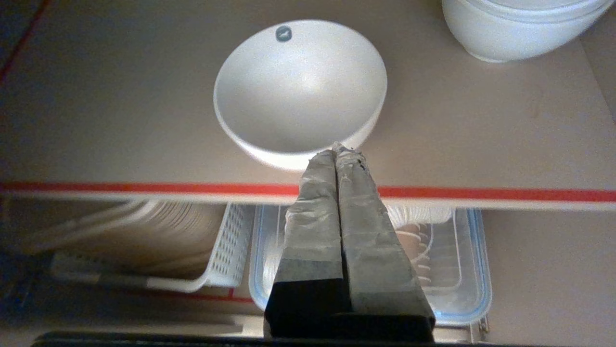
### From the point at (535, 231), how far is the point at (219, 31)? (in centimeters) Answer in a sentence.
Measured in 3D, the distance from the point at (535, 231) to the point at (219, 31) is 39.9 centimeters.

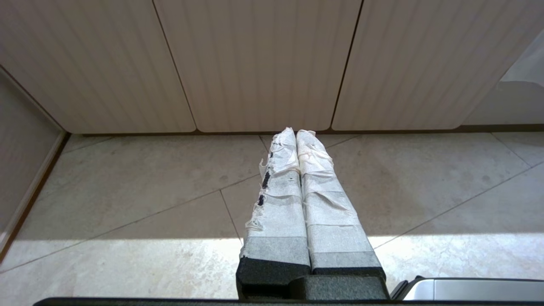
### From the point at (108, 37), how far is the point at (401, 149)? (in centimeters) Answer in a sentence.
Measured in 3D, the distance from the point at (108, 37) to the point at (401, 149) is 89.5 centimeters.

